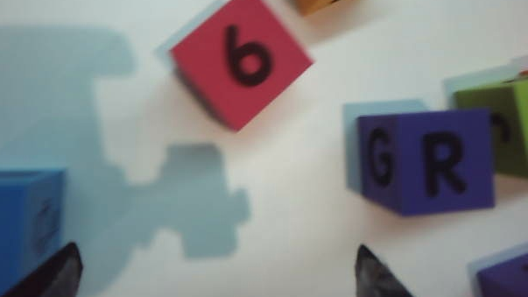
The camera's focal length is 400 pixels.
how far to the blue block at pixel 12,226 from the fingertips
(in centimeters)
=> 12.2 centimeters away.
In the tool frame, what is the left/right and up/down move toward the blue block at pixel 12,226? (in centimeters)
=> Shift 9.5 centimeters to the left and 5.1 centimeters down.
